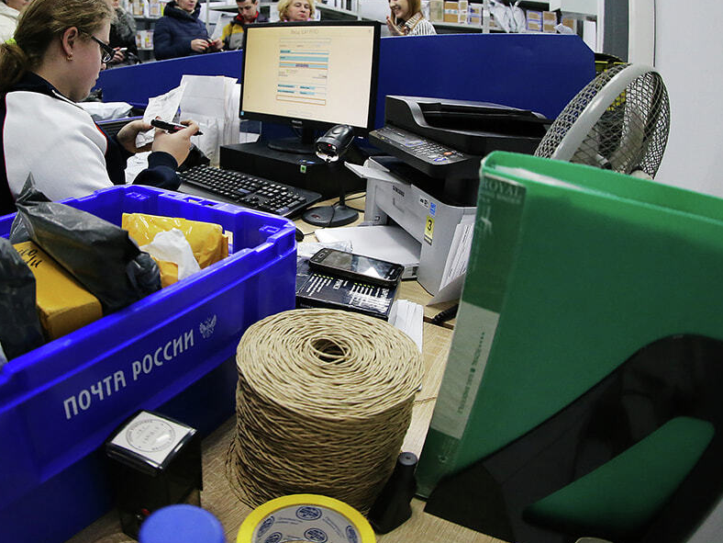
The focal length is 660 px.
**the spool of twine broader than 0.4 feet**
yes

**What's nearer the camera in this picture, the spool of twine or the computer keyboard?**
the spool of twine

